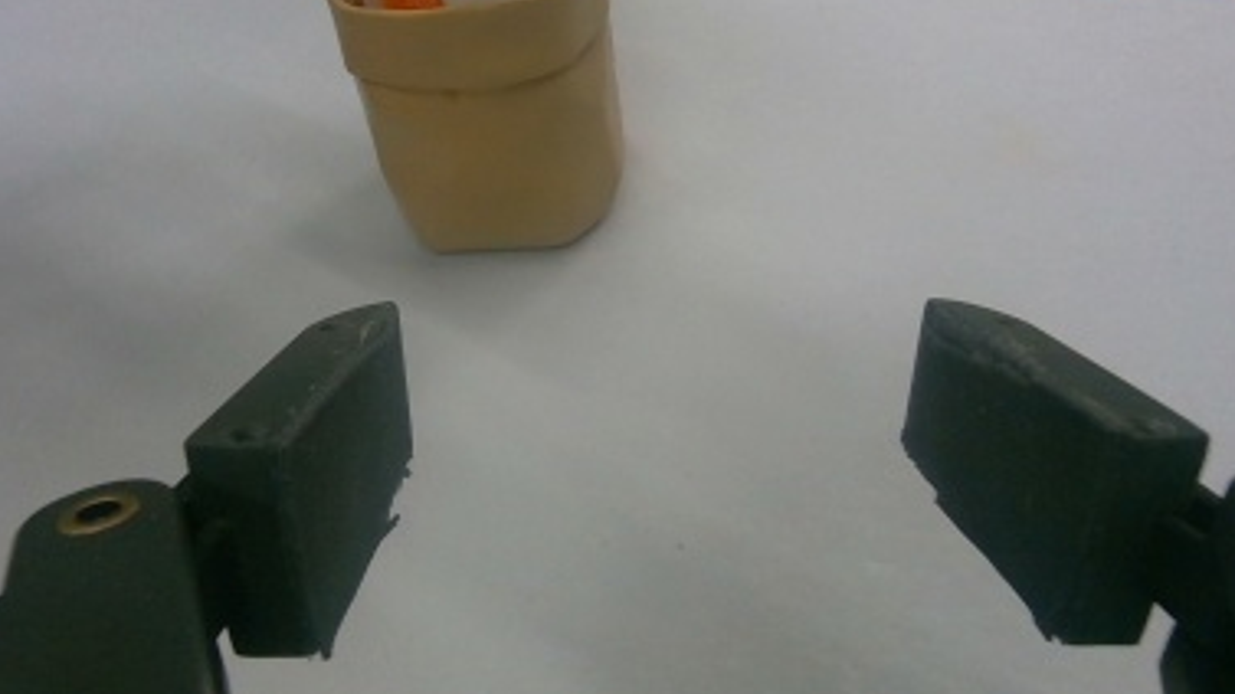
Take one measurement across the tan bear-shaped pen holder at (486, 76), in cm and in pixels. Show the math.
Physical size ≈ 6.5 cm
Edges: (363, 106), (619, 95)
Size in the image = √((619 - 363)² + (106 - 95)²) = 256 px
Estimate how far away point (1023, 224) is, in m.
0.207
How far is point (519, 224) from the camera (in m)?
0.199
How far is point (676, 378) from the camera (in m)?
0.181
